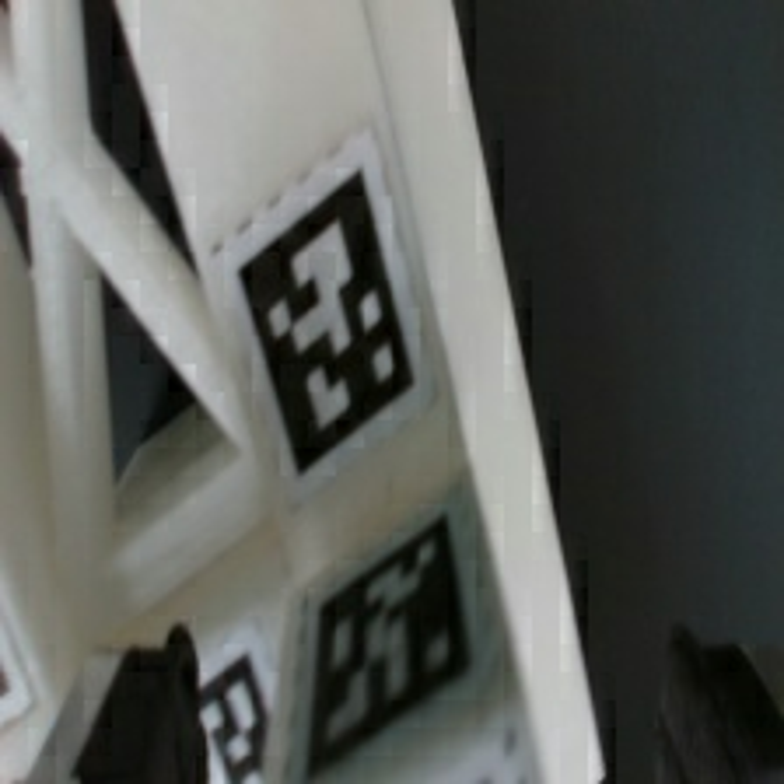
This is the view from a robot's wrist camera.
What does the square tag at (323, 288) measure across?
[A] 0.9 cm
[B] 1.6 cm
[C] 2.7 cm
[D] 4.7 cm
C

